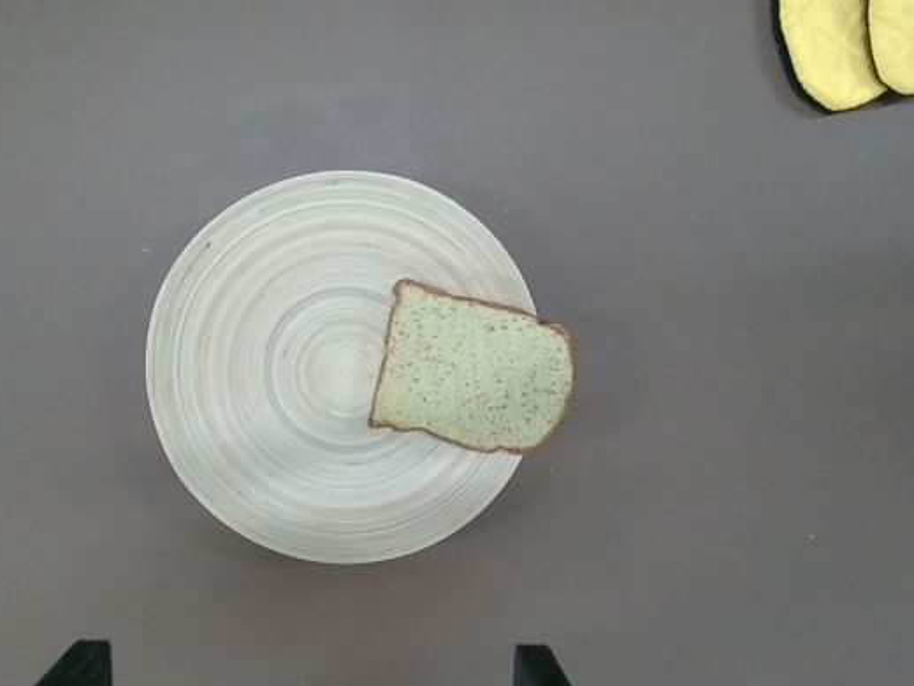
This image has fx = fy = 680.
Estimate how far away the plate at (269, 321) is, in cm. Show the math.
True size ~ 30.4 cm
Edges: (318, 559), (354, 170)
Size in the image = sqrt((354 - 318)**2 + (559 - 170)**2) = 391 px
Depth = focal length * true size / size in the image = 680 * 30.4 / 391 = 52.9 cm
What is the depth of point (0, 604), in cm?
58.1
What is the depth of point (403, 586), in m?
0.587
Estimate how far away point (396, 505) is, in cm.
55.5
